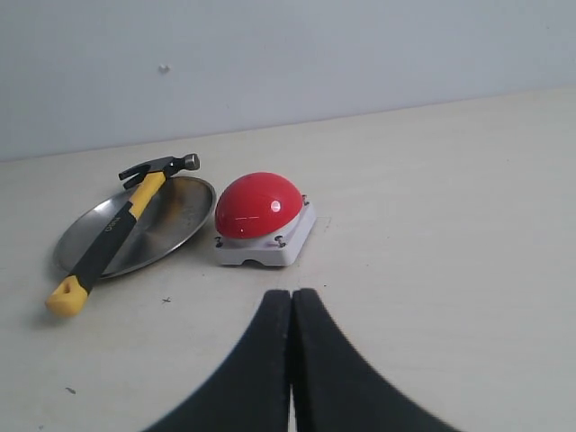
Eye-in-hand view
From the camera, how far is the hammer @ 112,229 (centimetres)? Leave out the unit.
49.3
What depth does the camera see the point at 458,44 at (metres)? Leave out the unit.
0.604
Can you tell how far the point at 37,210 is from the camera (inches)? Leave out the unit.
28.3
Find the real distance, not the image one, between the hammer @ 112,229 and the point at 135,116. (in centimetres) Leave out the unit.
40.1
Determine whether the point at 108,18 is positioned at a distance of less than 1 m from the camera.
yes
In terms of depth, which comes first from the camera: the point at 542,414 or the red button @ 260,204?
point at 542,414
